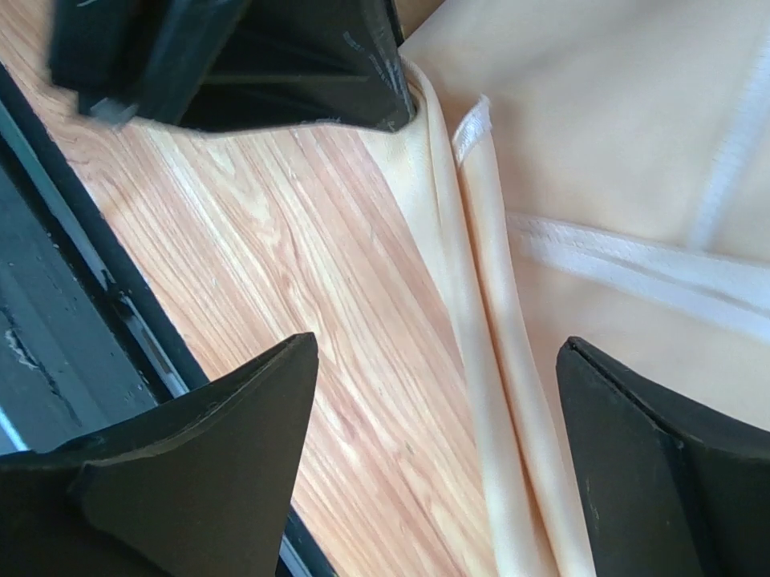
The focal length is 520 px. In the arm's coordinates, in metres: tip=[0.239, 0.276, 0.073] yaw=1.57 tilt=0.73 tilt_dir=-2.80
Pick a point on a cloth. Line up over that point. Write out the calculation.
Cloth: at (679, 203)
Where the gripper would land: (466, 314)
Offset right in the image ≈ 0.070 m
Offset up in the image ≈ 0.038 m
Image right, in the arm's axes = (cos(yaw), sin(yaw)) = (cos(1.57), sin(1.57)) = (0.001, 1.000)
Image up, in the arm's axes = (-sin(yaw), cos(yaw)) = (-1.000, 0.001)
Move = offset right · image right + offset up · image up = 0.070 · (0.001, 1.000) + 0.038 · (-1.000, 0.001) = (-0.038, 0.070) m
Target = tip + move = (0.239, 0.276) + (-0.038, 0.070) = (0.201, 0.346) m
Distance to move = √((-0.038)² + 0.070²) = 0.080 m
Lined up before the move (within 0.02 m)? 0.080 ≥ 0.02, so no
